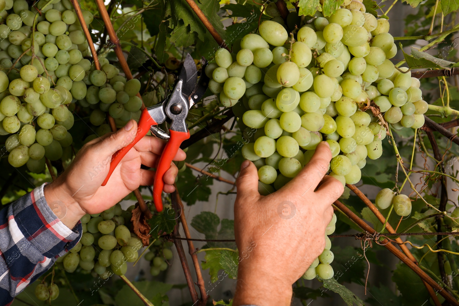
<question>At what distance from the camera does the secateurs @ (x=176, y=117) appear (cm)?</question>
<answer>50.8 cm.</answer>
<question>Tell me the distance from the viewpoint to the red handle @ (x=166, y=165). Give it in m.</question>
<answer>0.554 m.</answer>
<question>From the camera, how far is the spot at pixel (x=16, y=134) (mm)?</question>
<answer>576 mm.</answer>
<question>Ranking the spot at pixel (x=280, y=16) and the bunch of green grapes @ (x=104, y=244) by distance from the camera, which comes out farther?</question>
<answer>The bunch of green grapes @ (x=104, y=244).</answer>
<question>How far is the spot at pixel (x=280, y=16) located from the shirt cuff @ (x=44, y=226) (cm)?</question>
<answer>42.8 cm.</answer>
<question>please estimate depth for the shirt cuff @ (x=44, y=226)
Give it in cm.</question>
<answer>57.3 cm.</answer>
